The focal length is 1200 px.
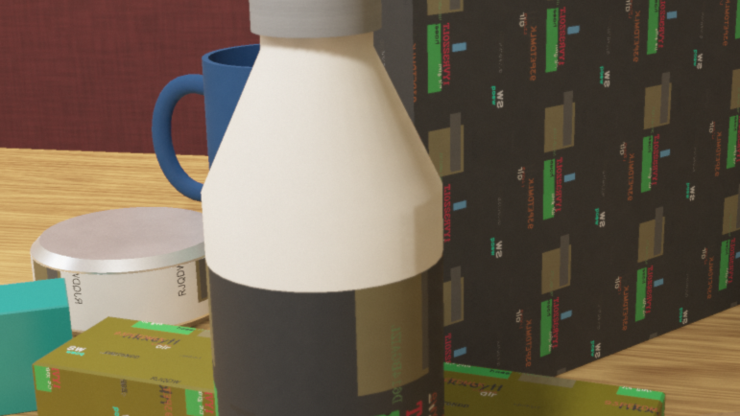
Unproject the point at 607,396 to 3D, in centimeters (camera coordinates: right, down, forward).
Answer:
(6.9, 5.5, 35.0)

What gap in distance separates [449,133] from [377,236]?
0.443 ft

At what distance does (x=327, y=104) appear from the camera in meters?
0.263

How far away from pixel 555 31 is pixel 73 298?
0.225 meters

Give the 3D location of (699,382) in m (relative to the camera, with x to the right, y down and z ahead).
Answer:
(0.122, 0.065, 0.444)

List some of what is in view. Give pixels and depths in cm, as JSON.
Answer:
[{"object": "block", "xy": [8, 342], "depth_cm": 42.5}, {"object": "can", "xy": [128, 265], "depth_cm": 48.7}]

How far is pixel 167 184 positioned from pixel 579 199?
358 millimetres

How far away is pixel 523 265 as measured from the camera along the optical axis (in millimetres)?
427

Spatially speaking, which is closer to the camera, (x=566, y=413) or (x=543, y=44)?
(x=566, y=413)

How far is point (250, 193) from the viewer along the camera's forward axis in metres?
0.264

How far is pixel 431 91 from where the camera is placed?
1.258 feet

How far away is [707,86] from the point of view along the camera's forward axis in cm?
47.2

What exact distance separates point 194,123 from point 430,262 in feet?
2.946

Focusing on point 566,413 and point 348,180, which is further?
point 566,413

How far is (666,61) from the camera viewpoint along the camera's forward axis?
453 millimetres

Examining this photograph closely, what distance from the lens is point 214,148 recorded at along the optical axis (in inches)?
22.93

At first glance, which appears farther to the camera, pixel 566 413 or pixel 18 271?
pixel 18 271

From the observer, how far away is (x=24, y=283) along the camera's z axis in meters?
0.451
